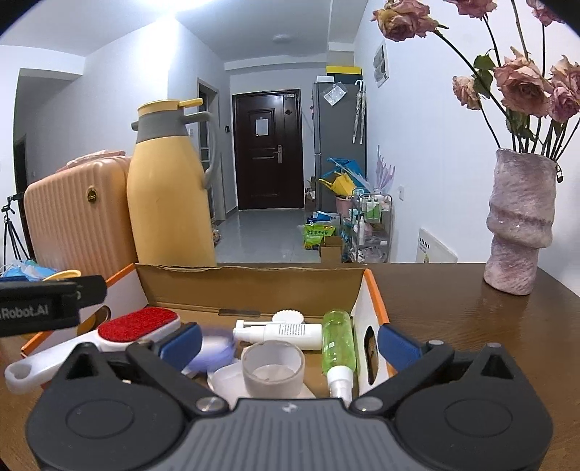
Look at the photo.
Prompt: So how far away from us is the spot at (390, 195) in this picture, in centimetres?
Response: The camera is 189 centimetres from the spot at (390, 195).

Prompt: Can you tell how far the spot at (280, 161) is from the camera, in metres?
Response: Looks like 4.29 metres.

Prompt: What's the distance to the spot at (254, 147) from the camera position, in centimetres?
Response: I'd say 427 centimetres.

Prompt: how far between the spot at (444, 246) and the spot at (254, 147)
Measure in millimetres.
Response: Somewhere around 3947 millimetres.

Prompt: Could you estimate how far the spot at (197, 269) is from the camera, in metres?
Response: Roughly 0.34 metres from the viewpoint.

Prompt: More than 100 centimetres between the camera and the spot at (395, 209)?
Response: yes

